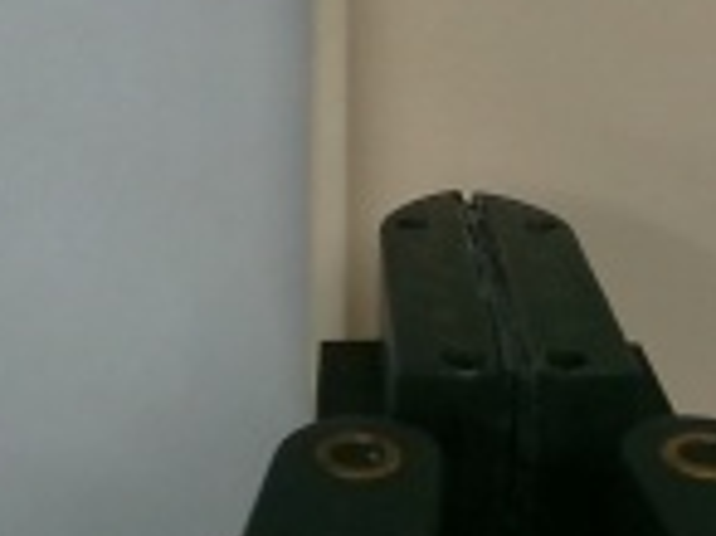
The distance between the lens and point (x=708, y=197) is 13.8 centimeters.
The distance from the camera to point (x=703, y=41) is 15.0 centimeters.
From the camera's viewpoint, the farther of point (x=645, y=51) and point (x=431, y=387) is point (x=645, y=51).
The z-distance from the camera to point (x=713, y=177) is 13.9 centimeters.
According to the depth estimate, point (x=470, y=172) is 14.2 centimeters from the camera.
